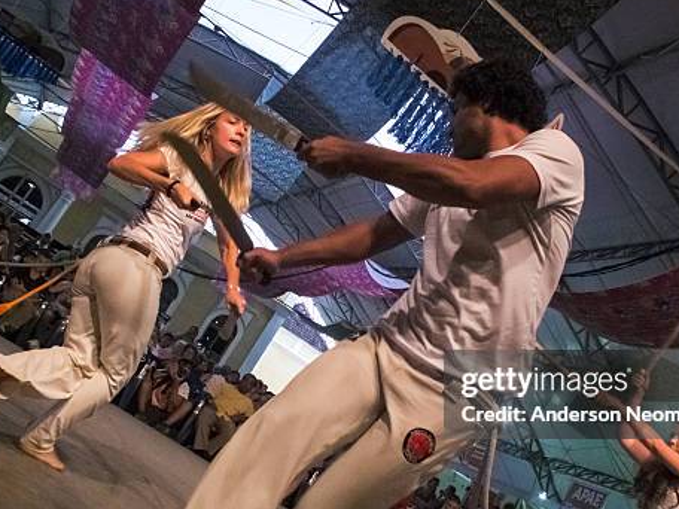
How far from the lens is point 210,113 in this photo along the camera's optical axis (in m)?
3.29

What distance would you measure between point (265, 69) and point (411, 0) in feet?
32.3

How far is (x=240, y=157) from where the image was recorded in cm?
345

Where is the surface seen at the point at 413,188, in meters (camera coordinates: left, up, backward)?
(-0.16, 0.14, -1.57)

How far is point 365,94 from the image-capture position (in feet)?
31.3

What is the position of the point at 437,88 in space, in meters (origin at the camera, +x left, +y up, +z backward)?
(-0.82, 1.39, -6.15)

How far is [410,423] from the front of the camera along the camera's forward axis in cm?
179

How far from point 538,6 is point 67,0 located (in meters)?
15.0

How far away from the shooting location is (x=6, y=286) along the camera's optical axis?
414 inches

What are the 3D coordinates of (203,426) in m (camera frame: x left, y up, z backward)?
(1.97, -2.49, -10.57)

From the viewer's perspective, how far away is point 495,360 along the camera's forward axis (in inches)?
72.8

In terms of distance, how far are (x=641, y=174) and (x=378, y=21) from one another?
492cm

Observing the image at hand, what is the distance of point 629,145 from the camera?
10075 mm

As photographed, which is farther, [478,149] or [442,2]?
[442,2]

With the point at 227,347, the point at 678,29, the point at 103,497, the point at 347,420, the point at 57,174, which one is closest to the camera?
the point at 347,420

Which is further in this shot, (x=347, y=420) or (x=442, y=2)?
(x=442, y=2)

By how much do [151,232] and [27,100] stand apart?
29171 millimetres

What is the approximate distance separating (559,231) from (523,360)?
35cm

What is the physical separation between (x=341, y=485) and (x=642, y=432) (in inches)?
91.3

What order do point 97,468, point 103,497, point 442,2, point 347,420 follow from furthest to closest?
1. point 442,2
2. point 97,468
3. point 103,497
4. point 347,420

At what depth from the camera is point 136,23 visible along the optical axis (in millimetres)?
7805

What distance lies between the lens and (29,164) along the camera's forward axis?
30238 millimetres

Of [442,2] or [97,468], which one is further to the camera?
[442,2]
